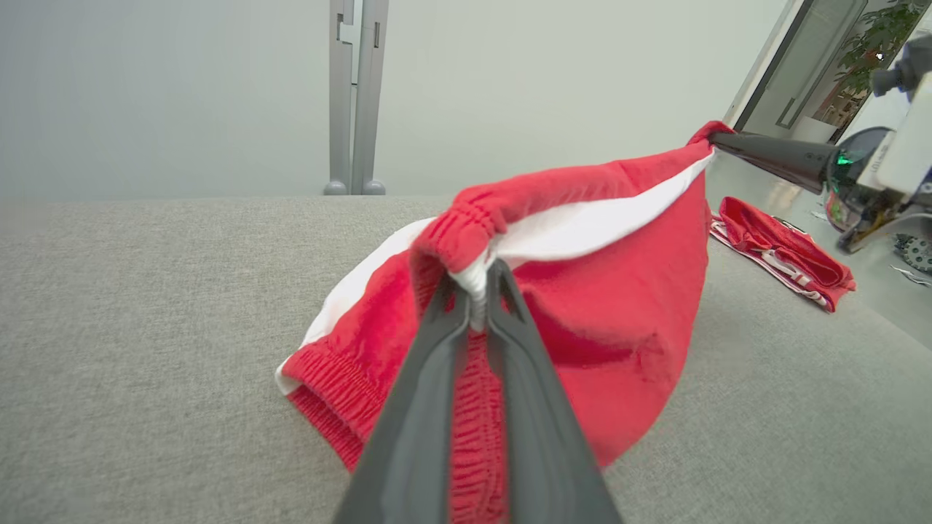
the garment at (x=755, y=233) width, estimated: 2.4 inches
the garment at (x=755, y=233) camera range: 17.8 inches
